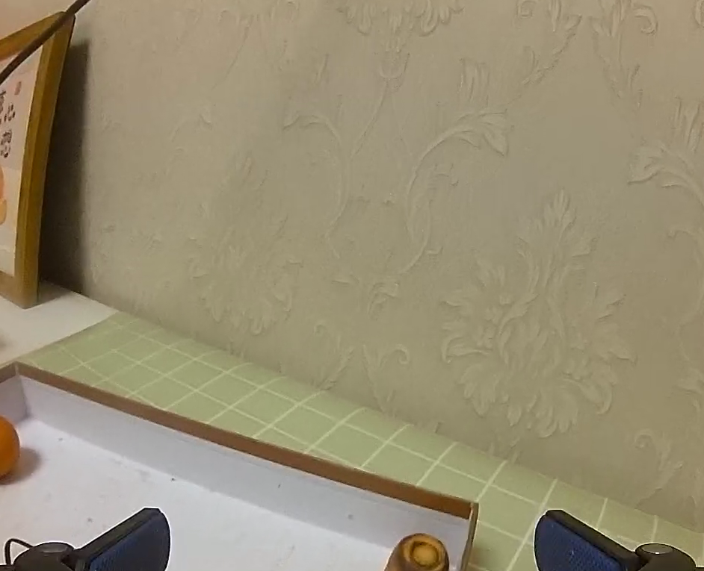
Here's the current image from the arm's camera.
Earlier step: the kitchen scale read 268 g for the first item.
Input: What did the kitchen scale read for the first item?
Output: It read 268 g.
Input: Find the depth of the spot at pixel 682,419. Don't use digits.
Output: Thirty-two centimetres
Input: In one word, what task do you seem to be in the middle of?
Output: Picking
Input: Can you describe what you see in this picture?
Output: A shallow white box with brown edges sits on a green checked surface against a wall with embossed floral wallpaper, with an orange round object and a brown item inside the box, a framed picture to the left, and two dark gripper fingers at the bottom.
